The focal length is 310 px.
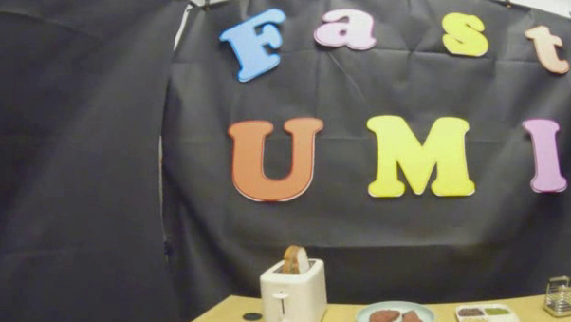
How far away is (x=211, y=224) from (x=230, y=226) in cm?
7.1

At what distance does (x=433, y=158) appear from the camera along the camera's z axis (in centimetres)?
89.8

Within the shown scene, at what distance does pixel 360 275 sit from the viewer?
84.7cm

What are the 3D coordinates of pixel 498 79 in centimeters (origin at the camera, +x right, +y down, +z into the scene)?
(73.9, -38.8, 91.4)

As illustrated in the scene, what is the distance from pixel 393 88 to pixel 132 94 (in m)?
0.891

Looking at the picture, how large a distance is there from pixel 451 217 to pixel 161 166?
39.46 inches

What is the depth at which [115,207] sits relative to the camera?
0.865m

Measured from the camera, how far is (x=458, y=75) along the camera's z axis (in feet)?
3.126

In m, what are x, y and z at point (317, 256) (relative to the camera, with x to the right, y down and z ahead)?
(0.090, 0.329, 0.893)

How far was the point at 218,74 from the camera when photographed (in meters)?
1.160

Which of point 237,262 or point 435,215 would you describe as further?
point 237,262

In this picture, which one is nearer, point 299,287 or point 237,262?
point 299,287

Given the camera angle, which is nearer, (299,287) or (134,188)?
(299,287)

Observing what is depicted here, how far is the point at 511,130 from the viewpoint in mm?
853

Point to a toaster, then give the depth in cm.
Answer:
[293,294], 61.4 cm

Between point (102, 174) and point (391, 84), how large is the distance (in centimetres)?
98.6

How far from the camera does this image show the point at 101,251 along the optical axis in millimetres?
782

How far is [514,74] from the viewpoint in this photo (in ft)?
2.928
